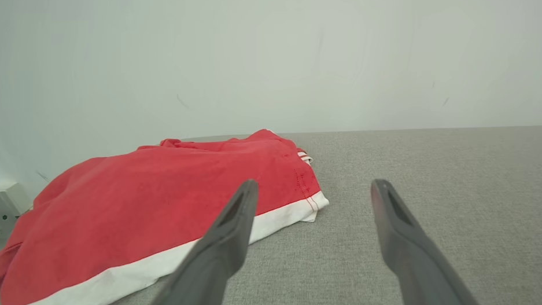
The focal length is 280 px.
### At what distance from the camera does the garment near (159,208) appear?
255 mm

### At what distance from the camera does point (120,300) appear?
229 mm

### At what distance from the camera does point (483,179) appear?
282 mm

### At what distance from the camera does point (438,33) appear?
537 mm

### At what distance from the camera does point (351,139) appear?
426 mm

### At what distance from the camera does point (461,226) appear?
229 mm

